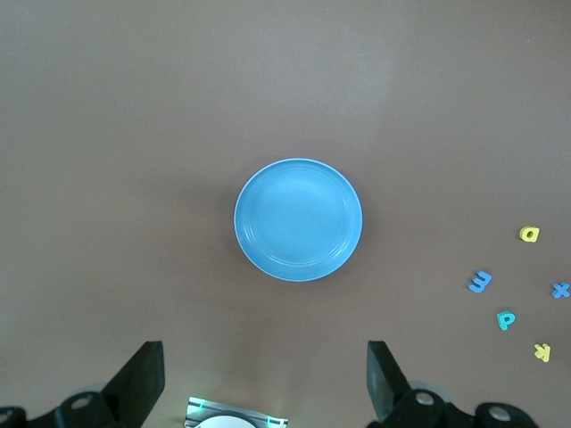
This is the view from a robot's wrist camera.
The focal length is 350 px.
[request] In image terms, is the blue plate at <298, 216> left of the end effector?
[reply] no
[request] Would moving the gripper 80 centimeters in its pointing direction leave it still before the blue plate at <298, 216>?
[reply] no
